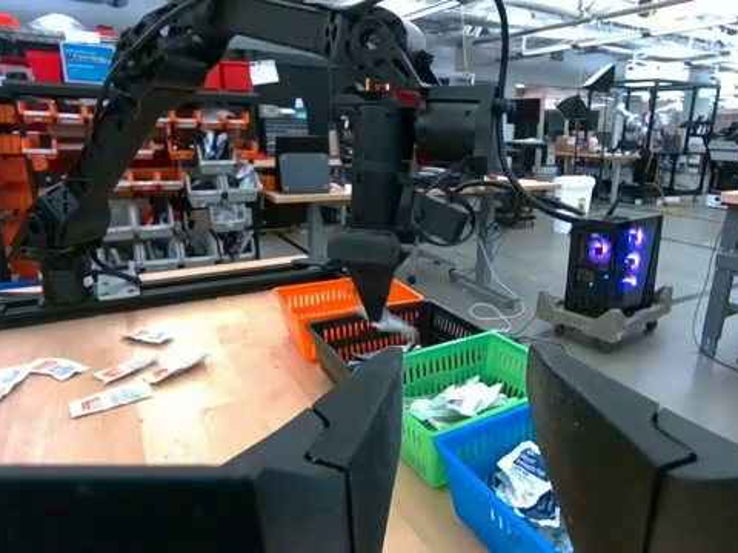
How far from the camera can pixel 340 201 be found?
7.666 feet

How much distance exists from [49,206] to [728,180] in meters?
5.660

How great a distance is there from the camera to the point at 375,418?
7.2 cm

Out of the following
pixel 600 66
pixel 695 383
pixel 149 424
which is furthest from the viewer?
pixel 600 66

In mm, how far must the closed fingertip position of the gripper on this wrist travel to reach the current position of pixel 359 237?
292

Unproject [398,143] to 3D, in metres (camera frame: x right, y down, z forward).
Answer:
(0.027, -0.116, 0.437)

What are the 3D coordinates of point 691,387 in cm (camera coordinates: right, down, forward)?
(138.9, 48.1, 201.5)

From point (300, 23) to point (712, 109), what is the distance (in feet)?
18.124

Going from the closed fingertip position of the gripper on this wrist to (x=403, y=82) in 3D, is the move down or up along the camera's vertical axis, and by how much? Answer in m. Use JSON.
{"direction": "up", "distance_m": 0.180}

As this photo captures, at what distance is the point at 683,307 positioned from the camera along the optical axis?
9.488ft

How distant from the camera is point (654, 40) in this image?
461.5cm

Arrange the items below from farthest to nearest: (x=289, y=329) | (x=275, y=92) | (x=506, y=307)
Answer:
1. (x=275, y=92)
2. (x=506, y=307)
3. (x=289, y=329)

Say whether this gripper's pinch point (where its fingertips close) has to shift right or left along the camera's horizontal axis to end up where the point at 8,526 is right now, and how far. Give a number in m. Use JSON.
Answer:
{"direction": "left", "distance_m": 0.047}

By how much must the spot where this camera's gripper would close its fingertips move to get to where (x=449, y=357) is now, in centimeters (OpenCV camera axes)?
(5.3, 5.4, 34.3)

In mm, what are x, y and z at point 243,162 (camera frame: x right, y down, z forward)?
(-552, -510, 2281)

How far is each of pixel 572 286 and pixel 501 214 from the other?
120.0 centimetres

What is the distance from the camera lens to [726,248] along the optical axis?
2214mm

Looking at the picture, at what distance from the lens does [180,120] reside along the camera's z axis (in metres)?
2.126

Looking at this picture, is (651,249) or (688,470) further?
(651,249)

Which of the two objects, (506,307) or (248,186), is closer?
(248,186)

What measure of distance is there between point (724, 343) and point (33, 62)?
130.51 inches

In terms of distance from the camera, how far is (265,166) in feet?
8.092

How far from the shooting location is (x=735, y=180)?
4.563 meters

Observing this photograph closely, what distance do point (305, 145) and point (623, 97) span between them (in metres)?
3.914

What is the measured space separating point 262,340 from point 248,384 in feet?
0.354

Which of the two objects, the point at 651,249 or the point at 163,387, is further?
the point at 651,249

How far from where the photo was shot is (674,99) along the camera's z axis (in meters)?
4.684
